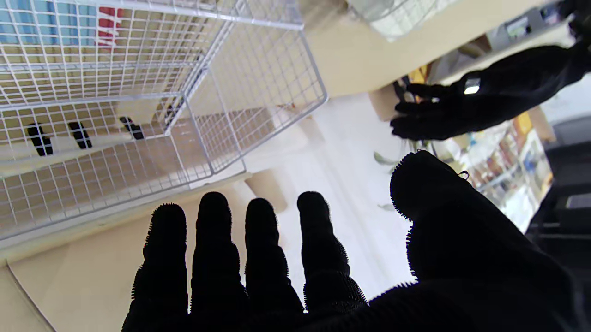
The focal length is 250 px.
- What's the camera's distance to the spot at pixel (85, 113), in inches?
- about 15.6 inches
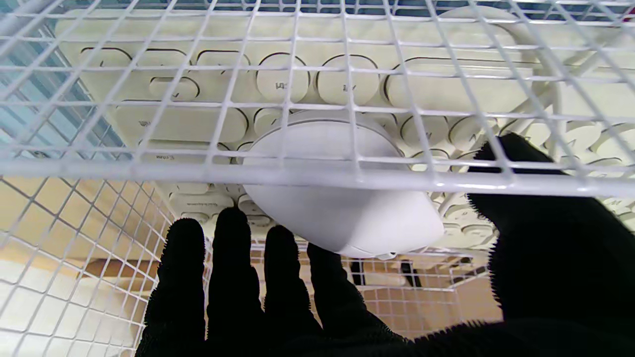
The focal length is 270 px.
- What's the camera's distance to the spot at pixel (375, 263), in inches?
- about 17.1 inches
